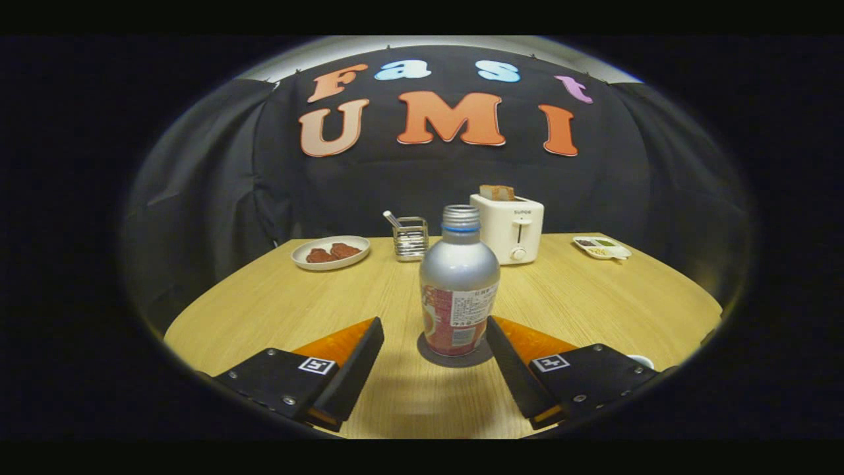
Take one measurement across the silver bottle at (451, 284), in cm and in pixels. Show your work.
True span ≈ 6.7 cm
Edge pixels: (420, 284), (497, 286)
Apparent span = sqrt((497 - 420)^2 + (286 - 284)^2) = 77 px
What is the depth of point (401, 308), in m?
0.337
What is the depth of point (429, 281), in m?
0.176
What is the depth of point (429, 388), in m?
0.180
